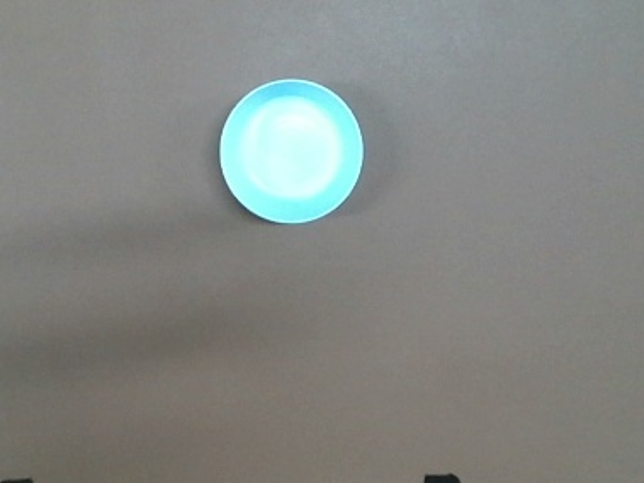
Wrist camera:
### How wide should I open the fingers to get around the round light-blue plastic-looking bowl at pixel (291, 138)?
12.3 centimeters

